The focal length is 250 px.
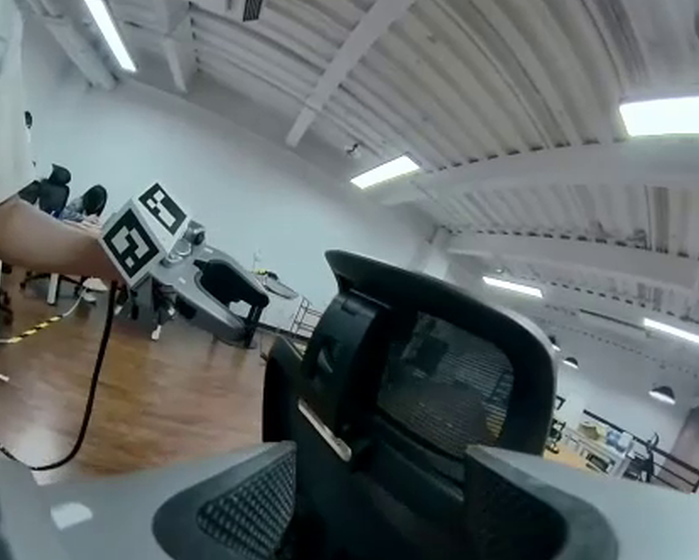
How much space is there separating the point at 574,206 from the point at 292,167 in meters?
3.692

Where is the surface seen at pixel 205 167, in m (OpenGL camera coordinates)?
(-2.010, 1.592, -3.295)

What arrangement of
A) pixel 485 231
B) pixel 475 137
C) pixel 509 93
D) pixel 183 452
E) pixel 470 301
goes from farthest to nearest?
pixel 485 231 > pixel 475 137 > pixel 509 93 > pixel 183 452 > pixel 470 301

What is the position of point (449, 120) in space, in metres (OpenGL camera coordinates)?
(0.942, 1.605, -2.243)

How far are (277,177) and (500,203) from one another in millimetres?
3129

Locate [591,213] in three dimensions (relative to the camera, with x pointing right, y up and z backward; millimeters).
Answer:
(2613, 840, -2094)

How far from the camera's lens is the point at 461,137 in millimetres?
2379

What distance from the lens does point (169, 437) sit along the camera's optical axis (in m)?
1.151

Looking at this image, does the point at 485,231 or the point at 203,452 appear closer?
the point at 203,452

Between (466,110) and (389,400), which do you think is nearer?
(389,400)

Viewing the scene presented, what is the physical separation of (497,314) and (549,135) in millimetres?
2529

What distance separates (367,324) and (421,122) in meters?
2.963

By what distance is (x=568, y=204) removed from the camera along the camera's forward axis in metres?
2.257

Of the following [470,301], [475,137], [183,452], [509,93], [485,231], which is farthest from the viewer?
[485,231]

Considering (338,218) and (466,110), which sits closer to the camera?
(466,110)

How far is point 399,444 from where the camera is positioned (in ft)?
0.638

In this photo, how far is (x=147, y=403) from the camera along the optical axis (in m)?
1.322

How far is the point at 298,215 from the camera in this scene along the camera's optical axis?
3.837 metres

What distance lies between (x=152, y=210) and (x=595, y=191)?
3.134 metres

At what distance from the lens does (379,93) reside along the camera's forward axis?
2355mm

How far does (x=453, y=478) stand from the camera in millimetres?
159

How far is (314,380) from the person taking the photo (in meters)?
0.222

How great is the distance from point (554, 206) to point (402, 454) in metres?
3.408
